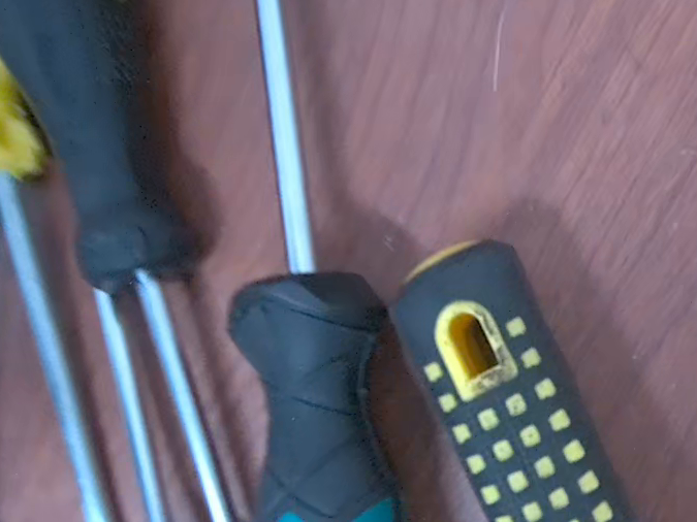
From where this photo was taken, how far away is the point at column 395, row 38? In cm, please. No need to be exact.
15
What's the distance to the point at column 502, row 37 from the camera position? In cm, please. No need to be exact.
14
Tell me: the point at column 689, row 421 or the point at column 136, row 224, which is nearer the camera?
point at column 689, row 421
